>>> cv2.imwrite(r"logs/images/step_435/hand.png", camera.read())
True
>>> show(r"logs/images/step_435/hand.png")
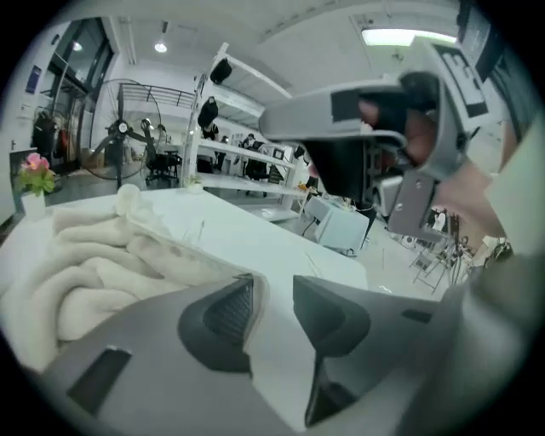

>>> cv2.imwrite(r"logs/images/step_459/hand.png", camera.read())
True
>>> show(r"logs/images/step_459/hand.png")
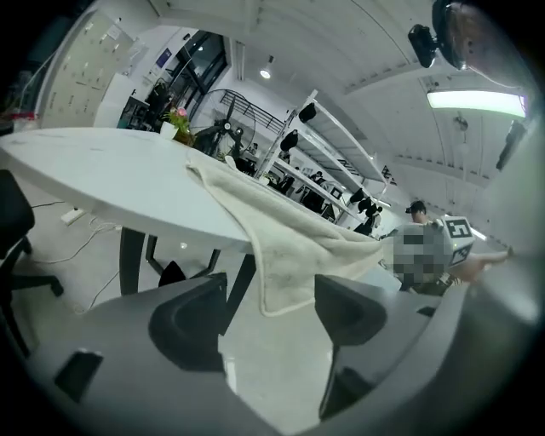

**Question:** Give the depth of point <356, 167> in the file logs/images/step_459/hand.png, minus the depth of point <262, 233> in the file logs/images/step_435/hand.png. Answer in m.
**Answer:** 1.85 metres

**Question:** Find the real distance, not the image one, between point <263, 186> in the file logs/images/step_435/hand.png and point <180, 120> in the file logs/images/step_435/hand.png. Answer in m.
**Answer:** ~6.31 metres

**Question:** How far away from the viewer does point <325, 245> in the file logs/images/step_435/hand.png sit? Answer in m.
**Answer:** ~1.46 metres

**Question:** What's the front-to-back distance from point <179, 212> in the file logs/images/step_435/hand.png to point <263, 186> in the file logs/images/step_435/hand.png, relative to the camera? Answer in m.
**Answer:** ~1.42 metres

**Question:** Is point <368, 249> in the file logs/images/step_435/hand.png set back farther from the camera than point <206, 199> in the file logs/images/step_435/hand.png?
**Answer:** yes

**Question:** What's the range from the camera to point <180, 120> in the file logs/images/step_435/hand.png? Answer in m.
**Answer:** ~4.38 metres

